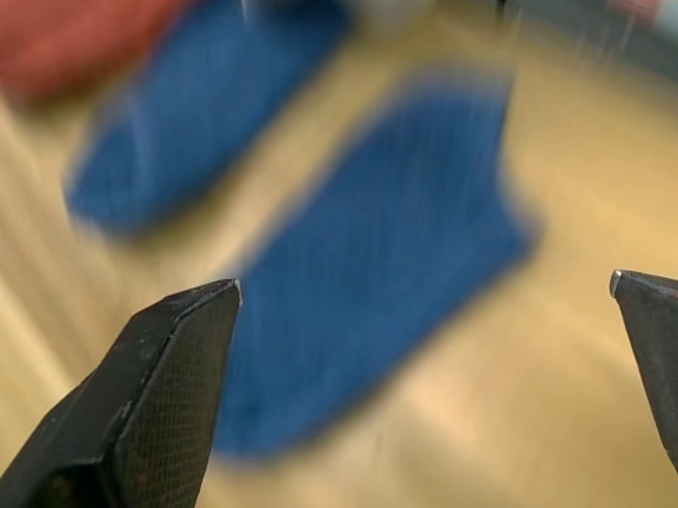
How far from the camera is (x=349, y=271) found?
0.713 feet

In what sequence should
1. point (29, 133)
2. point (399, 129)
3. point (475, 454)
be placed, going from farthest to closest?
point (29, 133) > point (399, 129) > point (475, 454)

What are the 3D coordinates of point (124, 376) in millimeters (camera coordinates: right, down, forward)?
(-26, 15, 68)

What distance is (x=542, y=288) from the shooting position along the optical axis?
0.20m

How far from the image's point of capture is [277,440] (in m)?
0.20

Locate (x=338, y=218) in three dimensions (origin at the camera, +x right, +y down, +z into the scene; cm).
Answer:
(0.0, -1.5, 23.2)

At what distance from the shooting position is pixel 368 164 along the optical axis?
0.786 ft

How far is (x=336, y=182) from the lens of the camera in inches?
9.49

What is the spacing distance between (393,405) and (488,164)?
0.339ft

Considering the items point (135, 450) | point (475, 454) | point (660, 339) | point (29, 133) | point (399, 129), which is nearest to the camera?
point (135, 450)

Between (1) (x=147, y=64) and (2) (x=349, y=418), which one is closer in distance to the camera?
(2) (x=349, y=418)

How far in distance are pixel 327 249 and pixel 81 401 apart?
0.16m

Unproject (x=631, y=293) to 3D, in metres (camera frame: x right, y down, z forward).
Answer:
(0.054, 0.007, 0.095)

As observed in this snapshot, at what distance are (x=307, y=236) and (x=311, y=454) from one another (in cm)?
8.6

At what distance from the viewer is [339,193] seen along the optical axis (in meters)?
0.24

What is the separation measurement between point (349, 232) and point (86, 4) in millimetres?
230

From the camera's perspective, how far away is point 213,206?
25.7 cm

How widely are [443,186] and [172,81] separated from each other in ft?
0.51

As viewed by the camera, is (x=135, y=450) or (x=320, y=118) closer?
(x=135, y=450)

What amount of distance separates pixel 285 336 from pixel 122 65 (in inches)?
7.97

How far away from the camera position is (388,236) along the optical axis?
221 mm

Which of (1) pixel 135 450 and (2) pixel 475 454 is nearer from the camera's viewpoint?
(1) pixel 135 450

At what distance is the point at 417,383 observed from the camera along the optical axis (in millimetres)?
198
